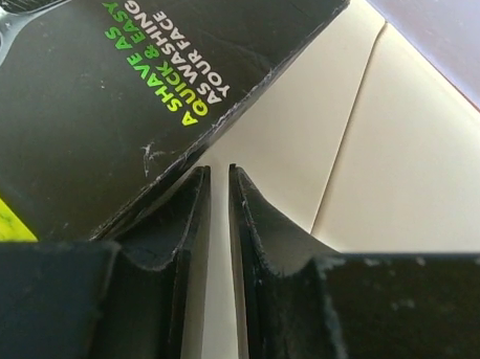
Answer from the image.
How far are the tips of the gripper jaws from the box at (81, 22)?
78 mm
